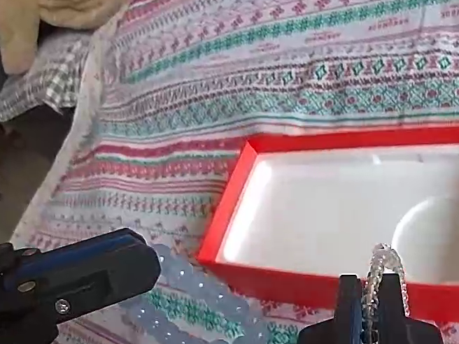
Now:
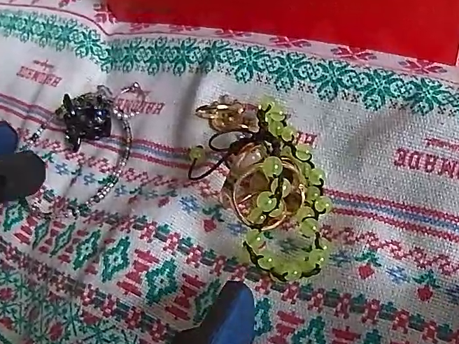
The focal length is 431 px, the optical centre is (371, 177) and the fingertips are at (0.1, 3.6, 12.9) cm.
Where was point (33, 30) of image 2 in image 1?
[178, 310]
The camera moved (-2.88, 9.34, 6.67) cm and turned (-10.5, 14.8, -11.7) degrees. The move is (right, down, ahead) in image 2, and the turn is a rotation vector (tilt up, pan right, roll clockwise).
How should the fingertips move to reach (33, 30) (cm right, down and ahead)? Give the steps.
Match in image 1: (178, 310)
Lens distortion: too large to triangulate
Depth by eye ≈ 17.8 cm
Right of the camera ≈ -19.3 cm
Down from the camera ≈ -8.4 cm
Offset = (right, down, depth) − fingertips = (-19.3, -8.4, 17.8) − (0.1, 3.6, 12.9) = (-19.4, -12.0, 4.9) cm
Between the fingers? no
